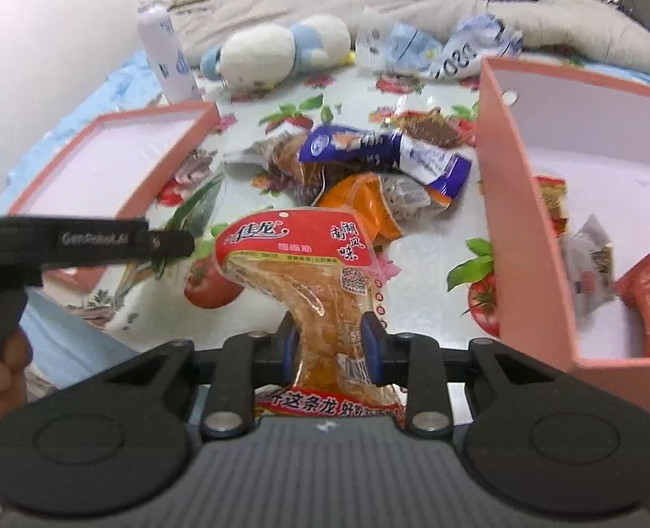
**Question:** Which is more close to camera, pixel (116, 326) or pixel (100, 246)?
**Answer:** pixel (100, 246)

**Question:** Pixel (612, 201) — depth in centimetres?
**Answer:** around 30.0 cm

**Question:** What is the true 3D distance from the deep pink box near (527, 206) to the red-topped snack packet near (308, 268) in centimetres?
**Answer:** around 14.2 cm

**Question:** From where the camera stands, is the red-topped snack packet near (308, 268) or pixel (483, 194) closer?
**Answer:** the red-topped snack packet near (308, 268)

**Question:** What distance is the deep pink box near (527, 206) from the camera at in centimetres?
**Answer:** around 18.9 cm

**Question:** At what distance from the camera does pixel (323, 250) appear in centimetres?
**Answer:** around 15.2 cm

